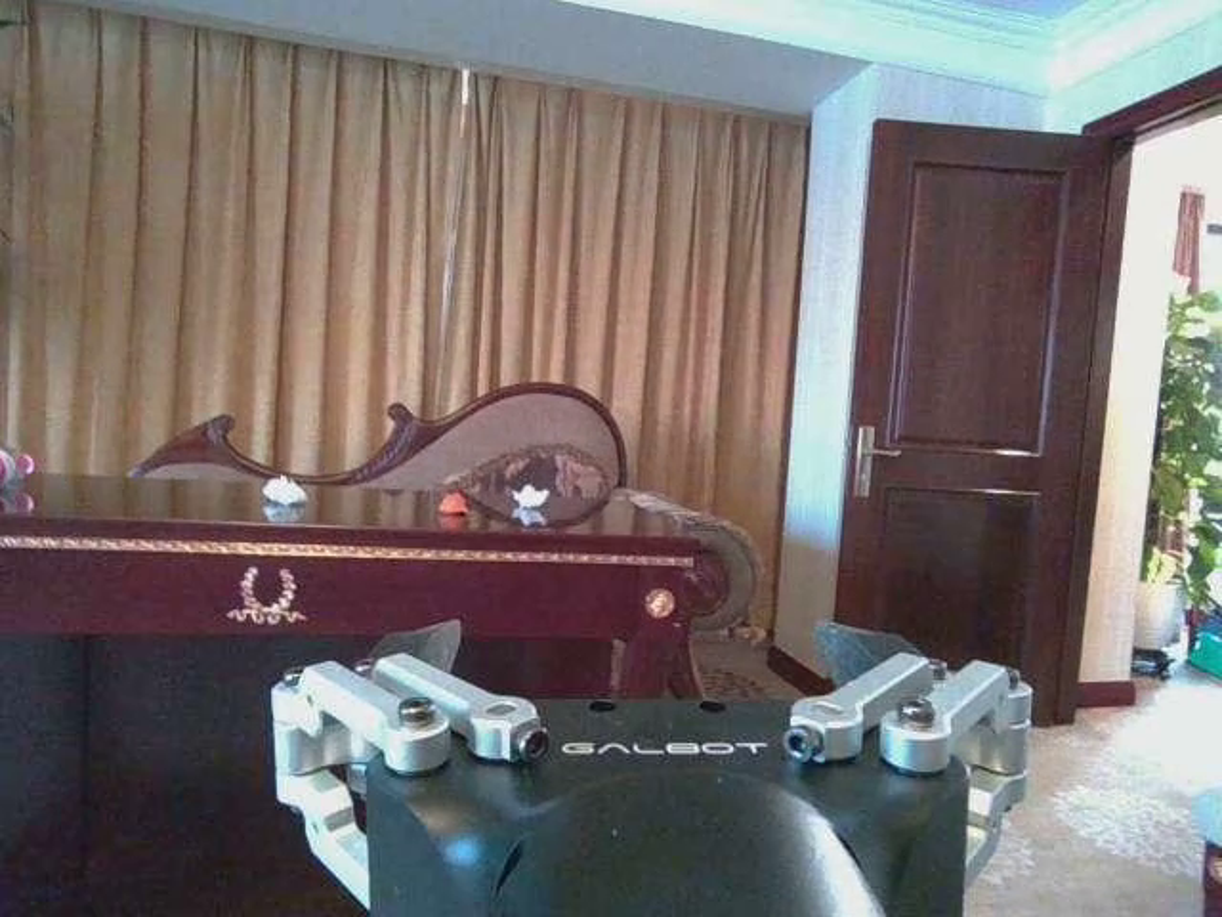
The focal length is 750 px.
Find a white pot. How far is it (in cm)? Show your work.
Pixel: (1159, 600)
Endpoints: (1158, 583), (1158, 648)
Apparent size = 648 - 583 = 65 px
Actual size ~ 28.9 cm
Depth = focal length * actual size / apparent size = 750 * 28.9 / 65 = 333.5 cm
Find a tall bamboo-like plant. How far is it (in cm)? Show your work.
Pixel: (1186, 476)
Endpoints: (1182, 298), (1182, 587)
Apparent size = 587 - 298 = 289 px
Actual size ~ 124.5 cm
Depth = focal length * actual size / apparent size = 750 * 124.5 / 289 = 323.1 cm
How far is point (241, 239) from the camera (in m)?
2.88
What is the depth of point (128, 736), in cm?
127.3
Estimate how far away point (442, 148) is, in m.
3.02
